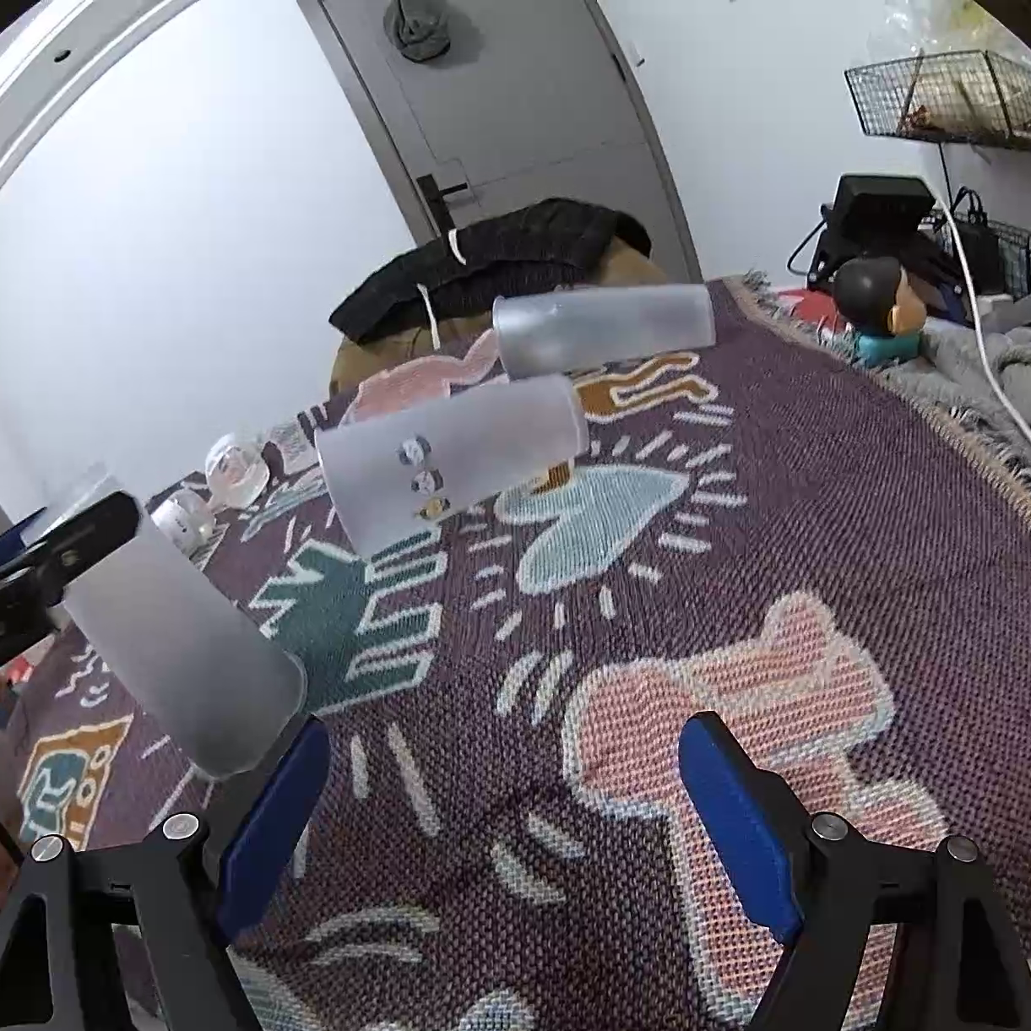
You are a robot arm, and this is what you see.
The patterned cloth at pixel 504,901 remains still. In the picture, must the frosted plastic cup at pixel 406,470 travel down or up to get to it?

down

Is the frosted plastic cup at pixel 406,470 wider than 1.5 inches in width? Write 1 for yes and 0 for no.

1

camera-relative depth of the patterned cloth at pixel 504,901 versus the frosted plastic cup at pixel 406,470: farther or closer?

closer

